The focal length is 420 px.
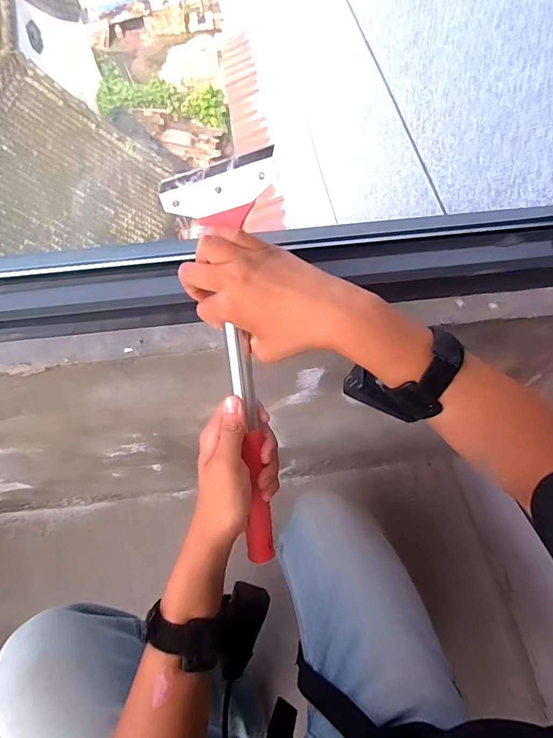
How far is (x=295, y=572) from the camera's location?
628 mm

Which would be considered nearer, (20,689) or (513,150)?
(20,689)

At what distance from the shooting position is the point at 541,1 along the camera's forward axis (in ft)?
1.674

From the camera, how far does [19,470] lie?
70.0 cm

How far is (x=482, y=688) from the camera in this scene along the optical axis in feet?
2.497

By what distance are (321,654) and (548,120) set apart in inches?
29.27

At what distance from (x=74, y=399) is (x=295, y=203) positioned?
1.889 metres

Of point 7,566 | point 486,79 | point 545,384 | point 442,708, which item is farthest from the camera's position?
point 7,566

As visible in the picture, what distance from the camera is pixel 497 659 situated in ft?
2.483

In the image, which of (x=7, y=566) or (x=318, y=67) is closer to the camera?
(x=7, y=566)

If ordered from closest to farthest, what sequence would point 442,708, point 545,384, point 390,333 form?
1. point 390,333
2. point 442,708
3. point 545,384

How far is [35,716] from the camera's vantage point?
1.257ft

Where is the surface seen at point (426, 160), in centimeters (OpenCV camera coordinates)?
(30.9, -42.9, 85.7)

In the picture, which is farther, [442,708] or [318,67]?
[318,67]

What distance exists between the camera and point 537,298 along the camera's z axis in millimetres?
451

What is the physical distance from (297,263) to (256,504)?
208 mm

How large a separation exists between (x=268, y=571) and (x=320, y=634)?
11.84 inches

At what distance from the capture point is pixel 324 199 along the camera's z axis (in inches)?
69.54

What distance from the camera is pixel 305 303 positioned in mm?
302

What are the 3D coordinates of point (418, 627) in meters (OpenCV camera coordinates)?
(0.188, 0.341, 0.549)

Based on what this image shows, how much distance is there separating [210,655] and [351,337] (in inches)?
10.44

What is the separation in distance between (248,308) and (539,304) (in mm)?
335

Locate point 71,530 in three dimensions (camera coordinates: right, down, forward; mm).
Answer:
(-441, 348, 895)
